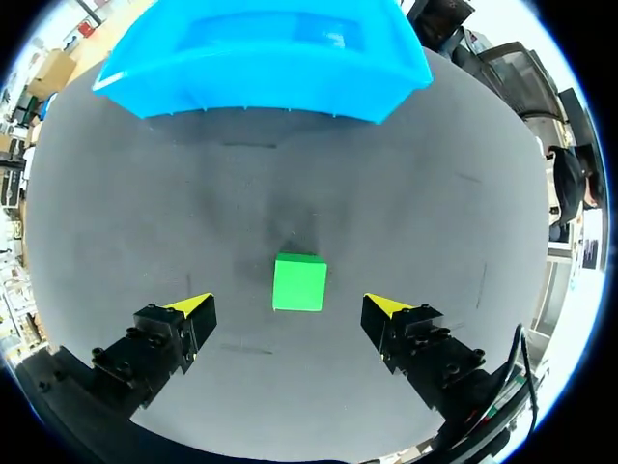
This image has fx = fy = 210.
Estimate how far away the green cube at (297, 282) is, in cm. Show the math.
Actual size ≈ 2.8 cm
Edge pixels: (274, 281), (324, 285)
Apparent size = sqrt((324 - 274)^2 + (285 - 281)^2) = 50 px
Distance = focal length * actual size / apparent size = 210 * 2.8 / 50 = 11.8 cm
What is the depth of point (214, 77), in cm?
9.3
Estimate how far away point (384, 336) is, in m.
0.081
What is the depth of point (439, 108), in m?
0.141
